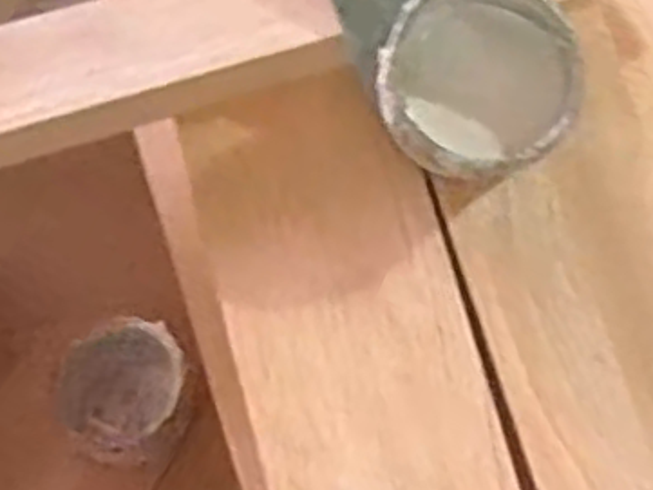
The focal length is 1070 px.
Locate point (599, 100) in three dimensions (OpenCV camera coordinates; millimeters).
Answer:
(127, -67, 488)

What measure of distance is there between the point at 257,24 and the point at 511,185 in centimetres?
13.3

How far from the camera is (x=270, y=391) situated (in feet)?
1.48

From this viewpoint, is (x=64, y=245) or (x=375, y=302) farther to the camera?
(x=64, y=245)

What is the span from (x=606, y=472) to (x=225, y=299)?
175mm

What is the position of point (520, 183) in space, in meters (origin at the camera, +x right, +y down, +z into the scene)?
(0.086, -0.027, 0.472)

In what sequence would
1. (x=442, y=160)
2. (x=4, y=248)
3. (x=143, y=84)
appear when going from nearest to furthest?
(x=442, y=160), (x=143, y=84), (x=4, y=248)

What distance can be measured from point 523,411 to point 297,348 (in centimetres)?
9.8

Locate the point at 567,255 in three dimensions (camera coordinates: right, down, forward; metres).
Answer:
(0.105, 0.005, 0.464)

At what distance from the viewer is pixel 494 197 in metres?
0.47

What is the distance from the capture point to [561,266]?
1.517 ft

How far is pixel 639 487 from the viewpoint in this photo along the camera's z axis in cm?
42.8

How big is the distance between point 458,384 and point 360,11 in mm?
167

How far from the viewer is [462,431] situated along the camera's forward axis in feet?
1.45

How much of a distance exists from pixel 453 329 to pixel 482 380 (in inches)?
0.97

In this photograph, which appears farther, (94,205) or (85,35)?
(94,205)

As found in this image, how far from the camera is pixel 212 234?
1.548 feet

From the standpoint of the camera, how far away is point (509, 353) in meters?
0.45

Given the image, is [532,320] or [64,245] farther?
[64,245]

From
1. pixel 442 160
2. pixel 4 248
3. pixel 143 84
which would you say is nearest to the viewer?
pixel 442 160

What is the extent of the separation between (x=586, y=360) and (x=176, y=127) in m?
0.21

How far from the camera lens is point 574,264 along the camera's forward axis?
0.46 metres

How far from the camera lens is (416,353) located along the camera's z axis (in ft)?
1.48
